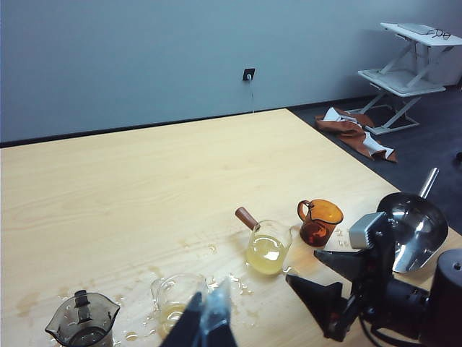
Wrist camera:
- Suppose a bug flipped the camera feed horizontally. Would the cup then show up to the right or left of the reddish-brown handle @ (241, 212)?
= left
- If a strip of tape covers one side edge of the picture far enough to hide the reddish-brown handle but not the cup, which edge is it on: right or left?
= left
